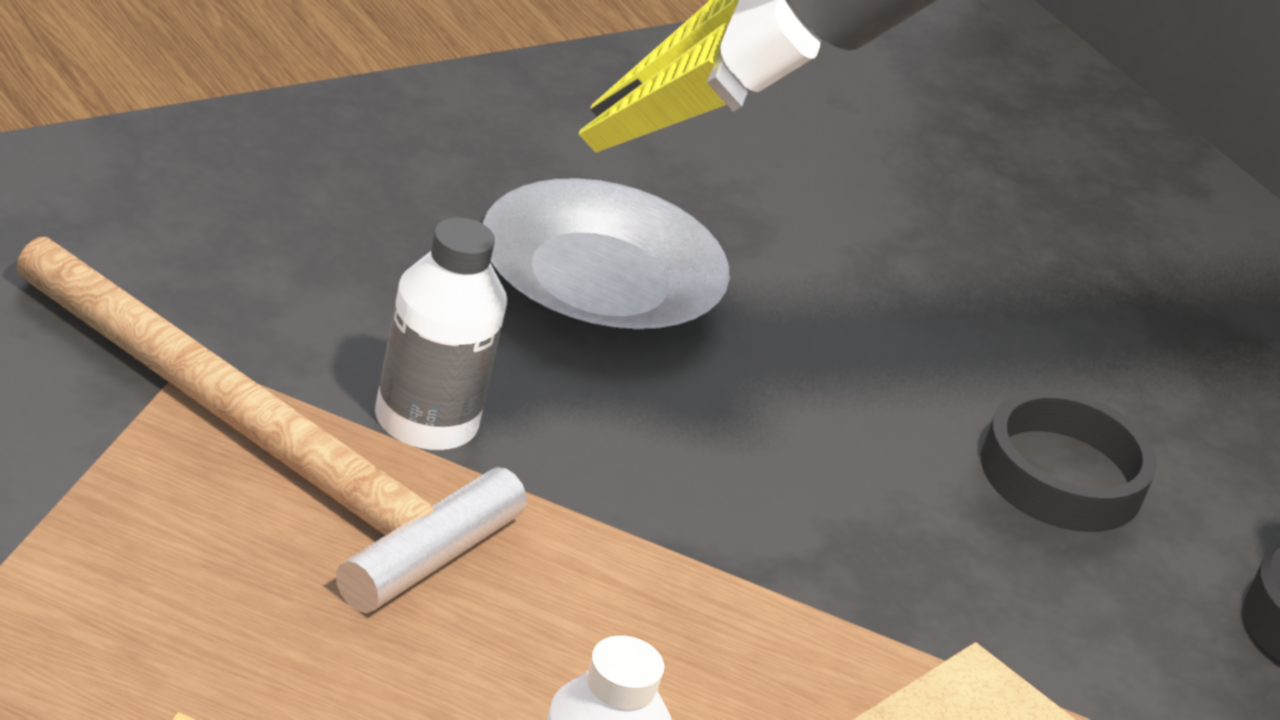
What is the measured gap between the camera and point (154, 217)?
1.524 metres

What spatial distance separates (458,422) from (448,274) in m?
0.086

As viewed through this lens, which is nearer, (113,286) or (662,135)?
(113,286)

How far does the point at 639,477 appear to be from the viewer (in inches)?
56.40

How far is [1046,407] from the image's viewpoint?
152.8cm

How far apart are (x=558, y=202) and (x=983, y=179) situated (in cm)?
30.1

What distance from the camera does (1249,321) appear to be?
1674mm

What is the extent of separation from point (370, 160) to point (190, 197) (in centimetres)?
11.8

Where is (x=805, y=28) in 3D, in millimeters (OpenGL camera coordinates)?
(71, 142, -1192)

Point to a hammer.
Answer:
(289,437)

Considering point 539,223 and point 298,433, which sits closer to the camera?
point 298,433

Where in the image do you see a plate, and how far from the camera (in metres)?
[606, 253], 1.581 metres

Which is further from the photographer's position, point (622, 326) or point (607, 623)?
point (622, 326)

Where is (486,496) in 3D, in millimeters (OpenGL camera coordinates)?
(-75, -67, -1354)

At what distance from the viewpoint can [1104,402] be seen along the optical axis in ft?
5.165

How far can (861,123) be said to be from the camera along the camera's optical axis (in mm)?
1764

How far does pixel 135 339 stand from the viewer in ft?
4.612

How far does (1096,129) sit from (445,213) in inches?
18.81

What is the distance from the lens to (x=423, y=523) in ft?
4.355
